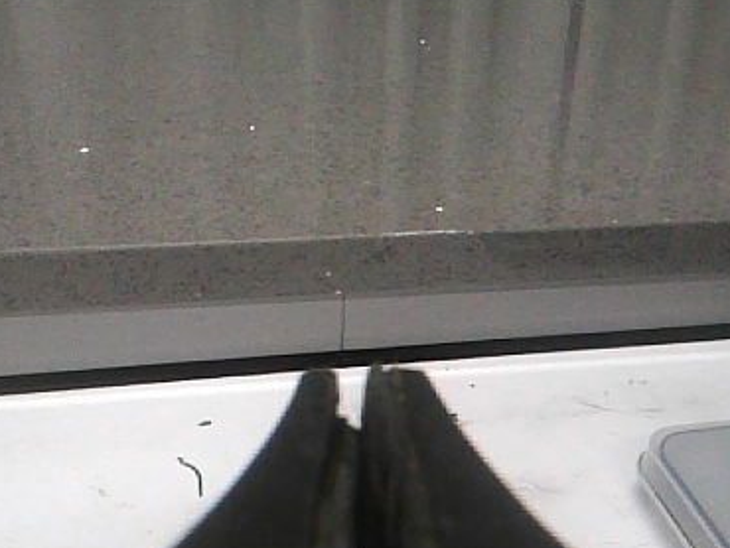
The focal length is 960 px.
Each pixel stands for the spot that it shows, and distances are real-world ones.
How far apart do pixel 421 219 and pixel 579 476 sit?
0.581 ft

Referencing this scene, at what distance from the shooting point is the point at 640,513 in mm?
514

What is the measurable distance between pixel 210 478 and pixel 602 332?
28.3 centimetres

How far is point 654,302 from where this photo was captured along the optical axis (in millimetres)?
647

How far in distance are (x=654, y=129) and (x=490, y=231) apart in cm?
24.1

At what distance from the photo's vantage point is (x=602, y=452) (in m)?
0.557

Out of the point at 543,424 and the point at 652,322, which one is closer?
the point at 543,424

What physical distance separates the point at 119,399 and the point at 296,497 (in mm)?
523

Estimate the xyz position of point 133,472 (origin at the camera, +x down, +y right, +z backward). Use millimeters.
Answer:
(107, -125, -532)

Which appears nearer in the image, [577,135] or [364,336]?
[364,336]

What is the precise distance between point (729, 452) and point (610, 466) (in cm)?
6.9

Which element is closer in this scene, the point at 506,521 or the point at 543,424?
the point at 506,521

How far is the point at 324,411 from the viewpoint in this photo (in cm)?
10.6

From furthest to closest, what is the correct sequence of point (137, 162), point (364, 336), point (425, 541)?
point (137, 162) → point (364, 336) → point (425, 541)

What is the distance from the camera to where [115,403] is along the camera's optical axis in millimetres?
583

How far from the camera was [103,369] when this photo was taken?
1.982ft

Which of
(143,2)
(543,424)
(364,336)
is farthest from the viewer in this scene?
(143,2)

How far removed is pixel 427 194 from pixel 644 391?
185mm

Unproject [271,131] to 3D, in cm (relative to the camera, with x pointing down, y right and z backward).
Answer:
(-10.9, -7.1, -73.2)

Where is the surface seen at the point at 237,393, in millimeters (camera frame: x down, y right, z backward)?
(72, -78, -596)

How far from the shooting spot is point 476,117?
77.3cm

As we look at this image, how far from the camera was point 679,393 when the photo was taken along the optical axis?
2.006 feet

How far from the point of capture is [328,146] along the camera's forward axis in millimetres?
707
